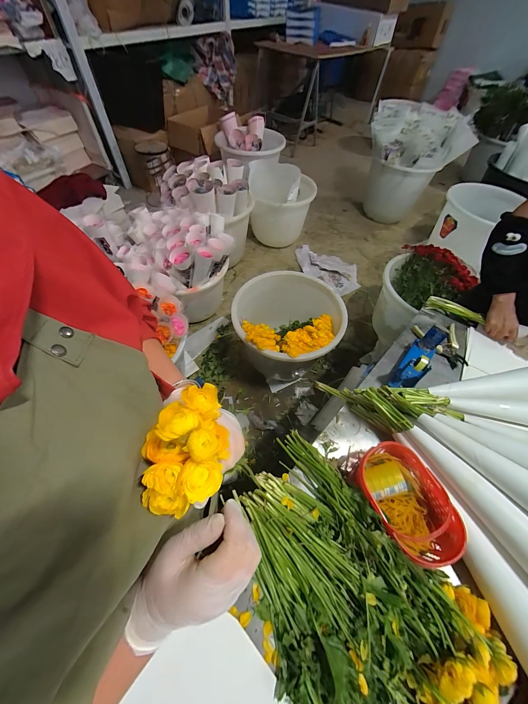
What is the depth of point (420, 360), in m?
0.64
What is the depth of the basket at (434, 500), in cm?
51.2
